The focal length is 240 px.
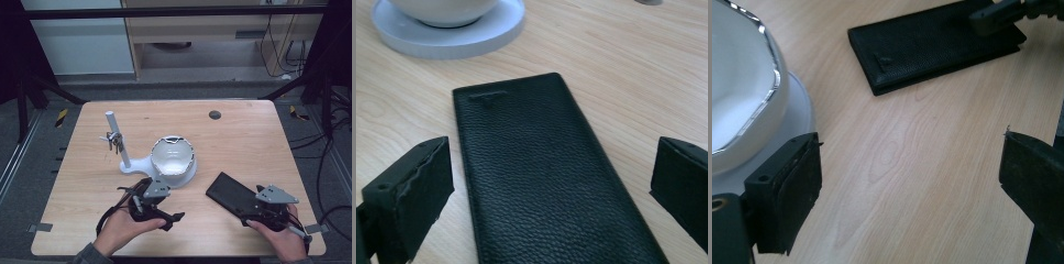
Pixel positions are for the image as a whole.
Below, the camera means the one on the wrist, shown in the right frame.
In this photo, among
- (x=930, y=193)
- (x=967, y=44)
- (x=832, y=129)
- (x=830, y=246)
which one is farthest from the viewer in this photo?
(x=967, y=44)

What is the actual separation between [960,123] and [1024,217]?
0.314 ft

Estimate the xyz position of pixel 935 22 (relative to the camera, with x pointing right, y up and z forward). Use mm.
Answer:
(56, 128, 280)

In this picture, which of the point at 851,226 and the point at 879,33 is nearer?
the point at 851,226

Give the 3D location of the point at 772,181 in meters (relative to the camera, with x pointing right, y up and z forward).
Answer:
(-0.032, -0.014, 0.065)

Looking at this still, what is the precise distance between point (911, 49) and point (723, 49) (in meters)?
0.177

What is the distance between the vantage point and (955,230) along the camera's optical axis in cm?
18.8

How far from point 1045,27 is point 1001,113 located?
157 mm

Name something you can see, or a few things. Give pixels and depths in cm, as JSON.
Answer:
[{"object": "wallet", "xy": [932, 44], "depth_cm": 26.3}]

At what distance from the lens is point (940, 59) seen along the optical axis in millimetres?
254

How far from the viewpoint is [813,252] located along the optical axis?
0.178 metres

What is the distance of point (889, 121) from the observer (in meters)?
0.235

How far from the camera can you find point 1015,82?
26.1 cm

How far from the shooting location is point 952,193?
20.2 centimetres

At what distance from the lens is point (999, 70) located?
26.8cm

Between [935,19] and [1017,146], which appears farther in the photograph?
[935,19]

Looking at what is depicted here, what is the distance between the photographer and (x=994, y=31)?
21.3 cm

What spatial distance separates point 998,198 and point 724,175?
0.746 ft
